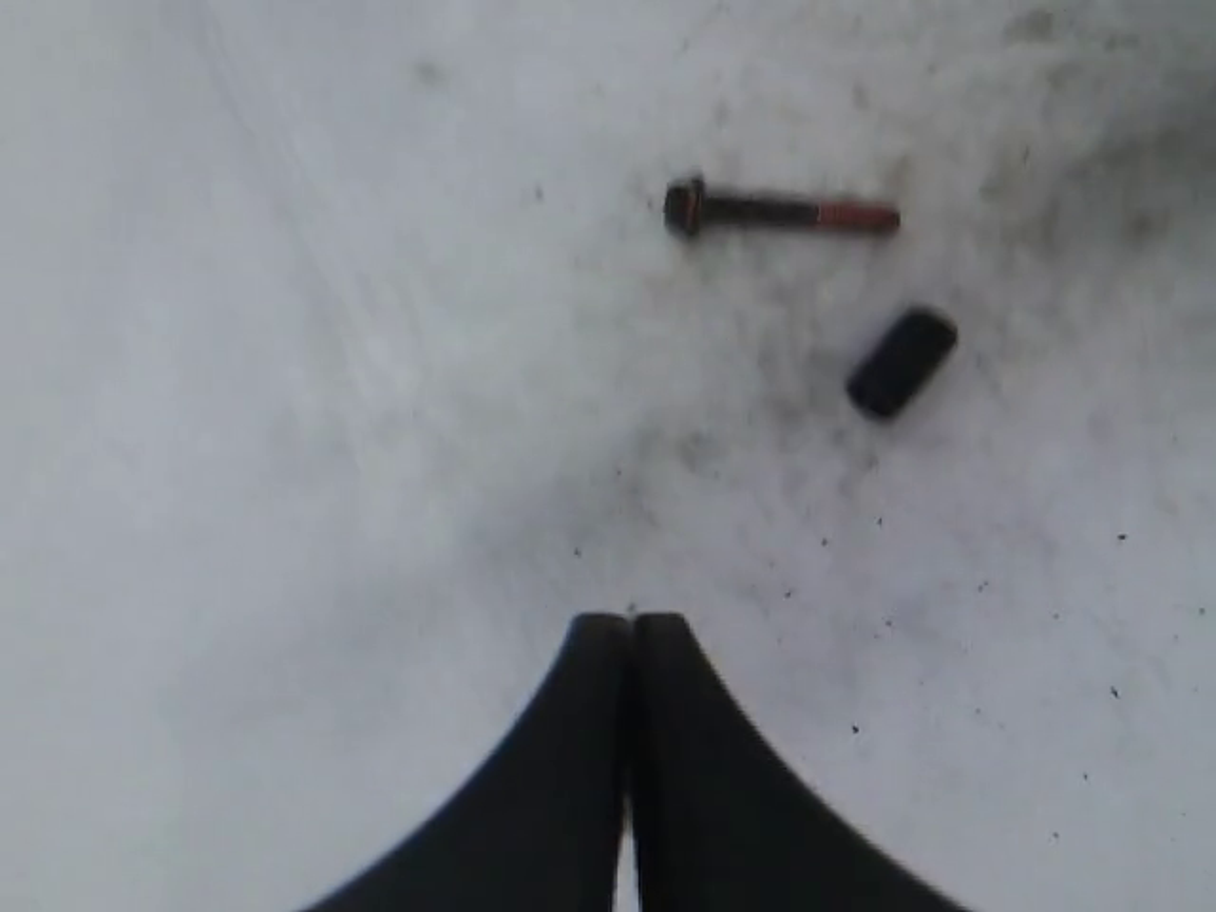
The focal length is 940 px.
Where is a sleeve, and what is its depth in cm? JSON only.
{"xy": [903, 363], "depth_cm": 28.0}
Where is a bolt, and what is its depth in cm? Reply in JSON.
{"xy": [779, 211], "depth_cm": 29.4}
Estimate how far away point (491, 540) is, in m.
0.275
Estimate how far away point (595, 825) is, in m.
0.071
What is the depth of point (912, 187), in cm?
30.8
